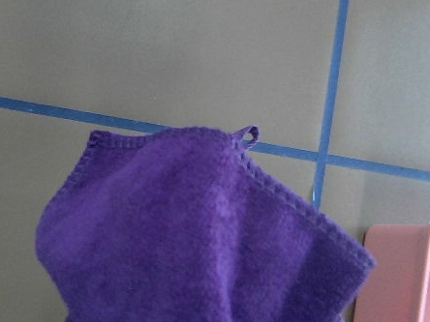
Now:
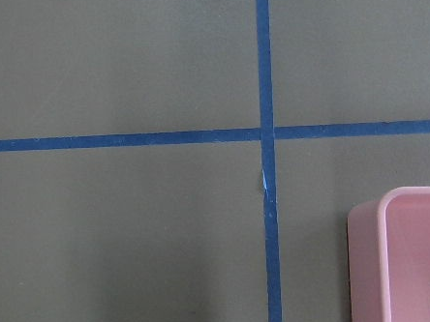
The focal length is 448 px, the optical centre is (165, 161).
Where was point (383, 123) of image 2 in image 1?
[402, 168]
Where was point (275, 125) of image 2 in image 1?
[329, 152]
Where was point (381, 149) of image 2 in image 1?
[396, 186]
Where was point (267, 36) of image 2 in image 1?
[336, 82]
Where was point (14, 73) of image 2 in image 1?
[123, 56]
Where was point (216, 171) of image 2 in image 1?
[279, 179]
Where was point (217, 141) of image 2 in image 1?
[284, 156]
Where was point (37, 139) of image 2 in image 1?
[135, 121]
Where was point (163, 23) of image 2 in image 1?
[259, 49]
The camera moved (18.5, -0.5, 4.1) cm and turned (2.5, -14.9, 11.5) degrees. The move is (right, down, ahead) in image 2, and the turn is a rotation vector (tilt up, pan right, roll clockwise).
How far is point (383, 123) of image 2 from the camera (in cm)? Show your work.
In image 1: (402, 168)
Lens distortion: small
With the camera's turn undone = (402, 168) rotated by (-2.5, 14.9, -11.5) degrees = (576, 121)
Parallax in x = 576 - 383 = 193 px
Pixels from centre = 576 - 165 = 411 px
Depth = (focal length · move right - pixels from centre · move ahead) / parallax = (448 · 18.5 - 411 · 4.1) / 193 = (8288 - 1685.1) / 193 = 6602.9 / 193 = 34.2 cm
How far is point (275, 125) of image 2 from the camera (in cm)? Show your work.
In image 1: (329, 152)
Lens distortion: small
With the camera's turn undone = (329, 152) rotated by (-2.5, 14.9, -11.5) degrees = (473, 122)
Parallax in x = 473 - 275 = 198 px
Pixels from centre = 473 - 165 = 308 px
Depth = (focal length · move right - pixels from centre · move ahead) / parallax = (448 · 18.5 - 308 · 4.1) / 198 = (8288 - 1262.8) / 198 = 7025.2 / 198 = 35.5 cm
